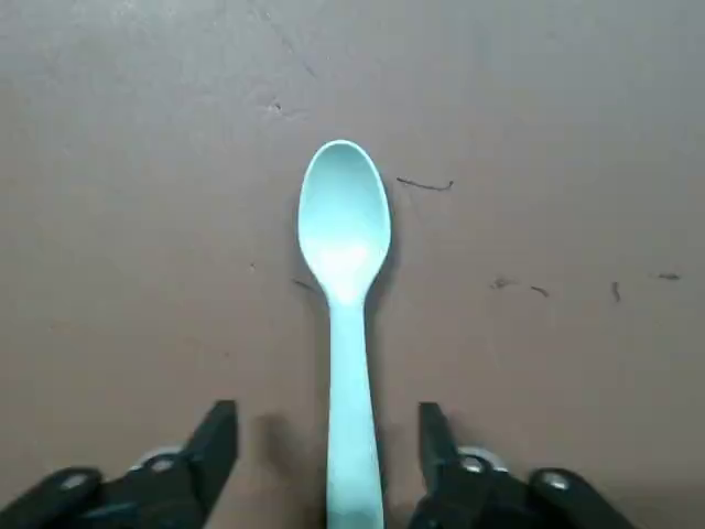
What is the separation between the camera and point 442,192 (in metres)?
0.158

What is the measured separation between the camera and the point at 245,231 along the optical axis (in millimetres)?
163

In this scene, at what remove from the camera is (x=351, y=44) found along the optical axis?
0.156m

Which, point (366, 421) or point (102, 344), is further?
point (102, 344)

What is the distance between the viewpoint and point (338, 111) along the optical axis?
15.8 centimetres

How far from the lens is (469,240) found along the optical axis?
15.9 cm

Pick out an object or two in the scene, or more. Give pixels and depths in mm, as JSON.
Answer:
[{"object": "small pale spoon", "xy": [345, 236], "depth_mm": 152}]

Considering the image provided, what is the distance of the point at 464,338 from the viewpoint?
0.162 meters

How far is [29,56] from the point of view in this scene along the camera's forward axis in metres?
0.163

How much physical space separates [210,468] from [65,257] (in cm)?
10.7

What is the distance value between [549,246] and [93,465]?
0.659ft

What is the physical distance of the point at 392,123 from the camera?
0.157 metres

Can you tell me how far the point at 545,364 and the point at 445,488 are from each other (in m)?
0.087

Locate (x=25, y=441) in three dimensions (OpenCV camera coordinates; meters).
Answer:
(-0.135, 0.072, 0.174)

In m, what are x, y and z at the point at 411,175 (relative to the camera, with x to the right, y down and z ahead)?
(0.021, -0.034, 0.158)

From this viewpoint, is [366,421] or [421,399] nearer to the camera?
[366,421]

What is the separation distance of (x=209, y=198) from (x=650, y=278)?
16.8 centimetres
